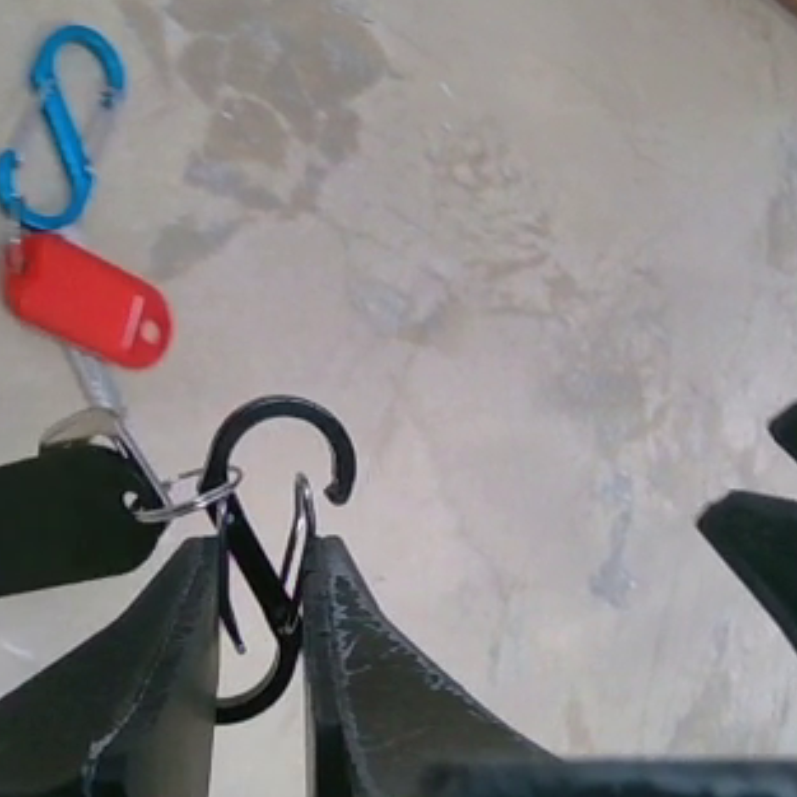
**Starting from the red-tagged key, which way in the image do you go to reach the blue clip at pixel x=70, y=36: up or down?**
Up

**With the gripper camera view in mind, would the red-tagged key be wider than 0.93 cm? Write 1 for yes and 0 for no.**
1

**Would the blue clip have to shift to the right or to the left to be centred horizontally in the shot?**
Right

